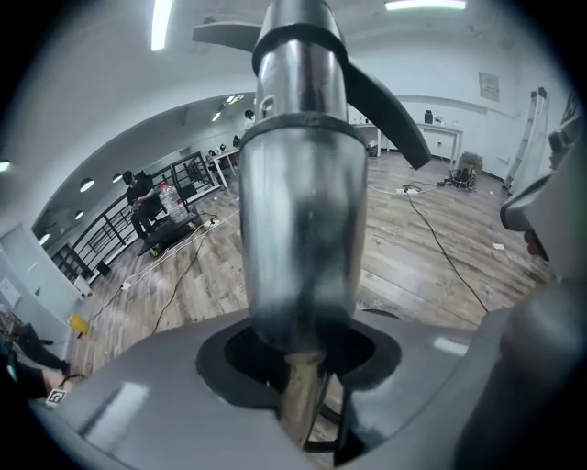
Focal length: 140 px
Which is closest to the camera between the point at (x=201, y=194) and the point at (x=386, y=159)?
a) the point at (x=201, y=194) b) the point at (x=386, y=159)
b
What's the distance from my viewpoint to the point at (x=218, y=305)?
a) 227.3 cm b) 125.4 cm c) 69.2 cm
c
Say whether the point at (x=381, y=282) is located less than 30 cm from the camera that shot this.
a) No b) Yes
a
